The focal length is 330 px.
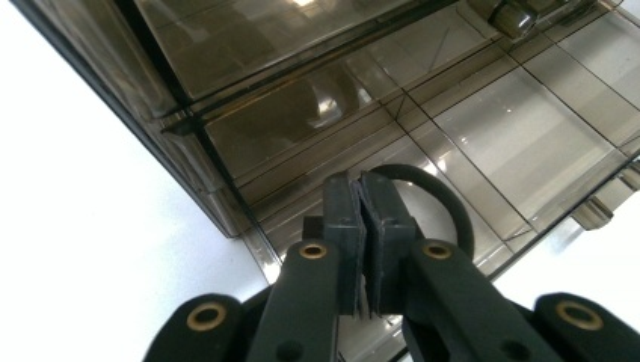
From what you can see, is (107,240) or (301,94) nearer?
(301,94)

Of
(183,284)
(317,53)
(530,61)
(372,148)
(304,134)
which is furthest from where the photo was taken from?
(530,61)

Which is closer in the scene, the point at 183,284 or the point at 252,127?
the point at 252,127

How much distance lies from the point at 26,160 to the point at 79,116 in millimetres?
26

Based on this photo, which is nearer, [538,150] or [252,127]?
[252,127]

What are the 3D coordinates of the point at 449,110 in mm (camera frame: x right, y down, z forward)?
(58, -32, 146)

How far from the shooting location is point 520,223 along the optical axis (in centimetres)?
12.7

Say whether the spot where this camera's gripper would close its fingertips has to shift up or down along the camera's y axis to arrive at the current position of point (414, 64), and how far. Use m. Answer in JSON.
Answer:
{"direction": "up", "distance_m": 0.042}

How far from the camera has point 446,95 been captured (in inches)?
5.85

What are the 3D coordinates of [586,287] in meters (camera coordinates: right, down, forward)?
(0.097, 0.039, 0.119)

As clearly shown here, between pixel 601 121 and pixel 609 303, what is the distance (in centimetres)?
8.1

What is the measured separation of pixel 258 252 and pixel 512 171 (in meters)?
0.11

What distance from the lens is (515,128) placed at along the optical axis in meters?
0.14

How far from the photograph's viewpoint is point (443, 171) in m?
0.13

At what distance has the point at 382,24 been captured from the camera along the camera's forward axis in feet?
0.24

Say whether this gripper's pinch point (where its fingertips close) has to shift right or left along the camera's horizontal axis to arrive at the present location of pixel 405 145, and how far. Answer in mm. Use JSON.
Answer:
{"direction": "right", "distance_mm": 26}

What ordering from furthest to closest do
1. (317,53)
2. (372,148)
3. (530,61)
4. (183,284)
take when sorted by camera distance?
(530,61), (372,148), (183,284), (317,53)

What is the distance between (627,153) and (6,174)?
0.26 meters

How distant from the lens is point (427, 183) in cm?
11.5

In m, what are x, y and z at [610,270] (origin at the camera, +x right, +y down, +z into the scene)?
(0.108, 0.033, 0.121)

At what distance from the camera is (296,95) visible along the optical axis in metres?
0.07

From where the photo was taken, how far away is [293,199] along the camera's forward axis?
126 mm

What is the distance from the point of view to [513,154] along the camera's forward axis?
0.456 ft

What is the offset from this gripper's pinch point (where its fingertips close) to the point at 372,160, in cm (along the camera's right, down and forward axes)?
(1.2, -1.6, 2.1)

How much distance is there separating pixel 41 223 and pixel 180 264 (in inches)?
2.22

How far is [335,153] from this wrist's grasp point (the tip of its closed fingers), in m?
0.03

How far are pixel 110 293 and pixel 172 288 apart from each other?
21 millimetres
